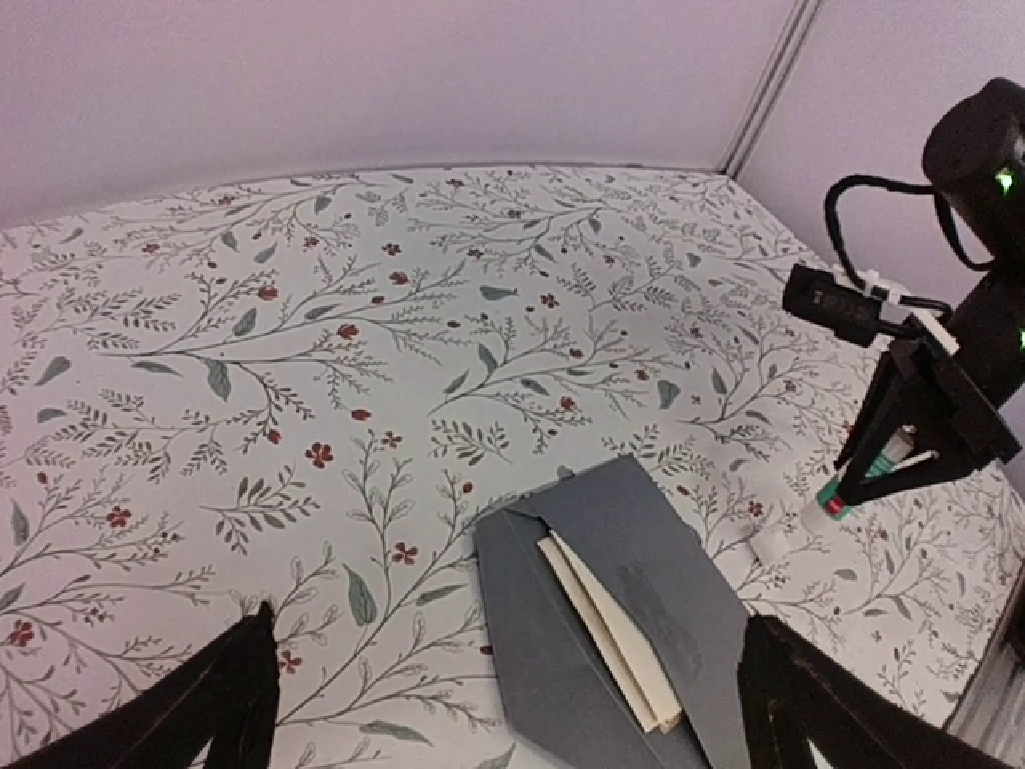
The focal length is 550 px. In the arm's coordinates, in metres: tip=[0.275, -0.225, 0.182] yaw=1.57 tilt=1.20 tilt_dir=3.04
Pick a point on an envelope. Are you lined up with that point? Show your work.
Envelope: pixel (564, 704)
Where the gripper would land if it went straight down: (412, 730)
Error right in the image ≈ 0.075 m
Error up in the image ≈ 0.017 m
Image right, in the arm's axes = (cos(yaw), sin(yaw)) = (cos(1.57), sin(1.57)) = (0.001, 1.000)
Image up, in the arm's axes = (-sin(yaw), cos(yaw)) = (-1.000, 0.001)
Move = error right × image right + error up × image up = 0.075 × (0.001, 1.000) + 0.017 × (-1.000, 0.001) = (-0.017, 0.075) m
Goal = tip + move = (0.275, -0.225) + (-0.017, 0.075) = (0.258, -0.150) m
Length of the move = √((-0.017)² + 0.075²) = 0.077 m
Lined up (within 0.02 m)? 0.077 ≥ 0.02, so no
